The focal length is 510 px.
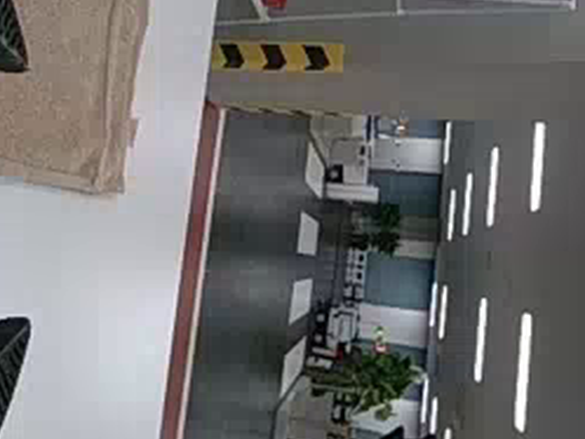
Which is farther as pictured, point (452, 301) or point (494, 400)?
point (452, 301)

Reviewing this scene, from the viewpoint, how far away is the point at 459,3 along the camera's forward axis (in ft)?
6.88

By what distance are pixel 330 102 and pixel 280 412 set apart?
491.5cm

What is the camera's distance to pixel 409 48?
2113 millimetres

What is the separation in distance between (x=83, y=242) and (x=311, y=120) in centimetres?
661.5

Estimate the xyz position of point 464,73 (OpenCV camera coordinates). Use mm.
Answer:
(704, -610, 2194)

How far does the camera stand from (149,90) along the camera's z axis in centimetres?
44.4

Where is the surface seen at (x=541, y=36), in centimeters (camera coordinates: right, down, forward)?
(93.8, -70.1, 202.9)

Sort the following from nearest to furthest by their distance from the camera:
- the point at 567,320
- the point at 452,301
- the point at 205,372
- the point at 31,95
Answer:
the point at 31,95, the point at 205,372, the point at 567,320, the point at 452,301

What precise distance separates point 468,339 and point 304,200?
4744 millimetres

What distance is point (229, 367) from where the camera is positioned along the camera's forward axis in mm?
4020

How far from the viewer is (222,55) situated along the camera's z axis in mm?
2262

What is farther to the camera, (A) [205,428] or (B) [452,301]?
(B) [452,301]

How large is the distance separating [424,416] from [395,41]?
12.59 m

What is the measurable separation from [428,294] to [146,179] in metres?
14.64

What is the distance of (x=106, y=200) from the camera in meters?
0.39

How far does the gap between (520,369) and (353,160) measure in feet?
13.34

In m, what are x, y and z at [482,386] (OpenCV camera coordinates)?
(2.809, 2.494, 8.188)

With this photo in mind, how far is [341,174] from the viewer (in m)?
9.35

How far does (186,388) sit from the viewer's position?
306.0cm

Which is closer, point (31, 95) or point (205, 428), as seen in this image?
point (31, 95)

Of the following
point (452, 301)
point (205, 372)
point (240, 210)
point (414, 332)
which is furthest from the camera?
point (414, 332)

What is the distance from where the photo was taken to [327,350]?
31.053ft
